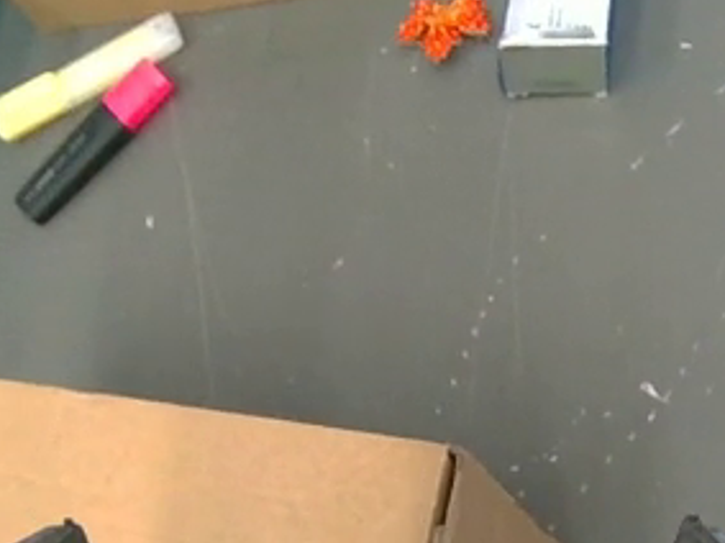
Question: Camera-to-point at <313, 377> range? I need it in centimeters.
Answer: 46.6 centimetres

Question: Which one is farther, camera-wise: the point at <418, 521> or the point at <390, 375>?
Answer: The point at <390, 375>

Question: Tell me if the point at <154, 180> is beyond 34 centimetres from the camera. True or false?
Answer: True

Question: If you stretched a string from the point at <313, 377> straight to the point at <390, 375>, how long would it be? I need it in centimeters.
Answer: 3.8 centimetres

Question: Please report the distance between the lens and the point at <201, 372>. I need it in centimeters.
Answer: 48.9 centimetres

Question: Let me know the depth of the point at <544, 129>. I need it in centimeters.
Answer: 47.5 centimetres

